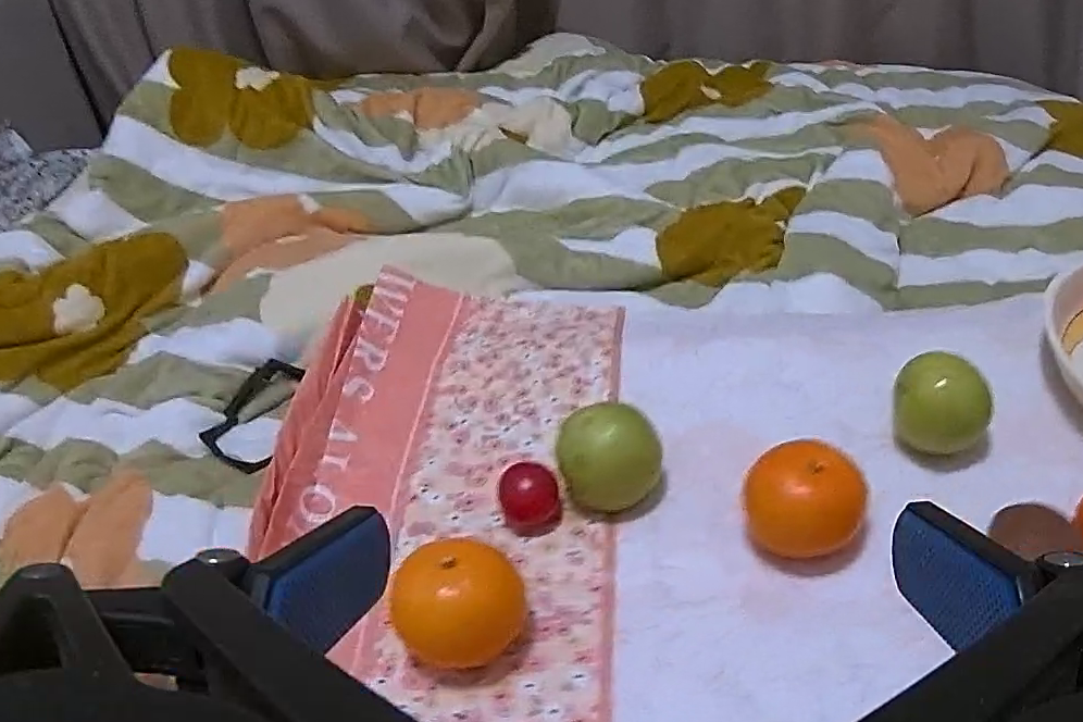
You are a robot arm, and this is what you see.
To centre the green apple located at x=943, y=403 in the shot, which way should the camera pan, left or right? right
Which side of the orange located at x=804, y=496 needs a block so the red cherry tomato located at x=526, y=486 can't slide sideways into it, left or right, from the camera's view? left
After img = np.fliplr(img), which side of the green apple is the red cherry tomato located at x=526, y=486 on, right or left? right
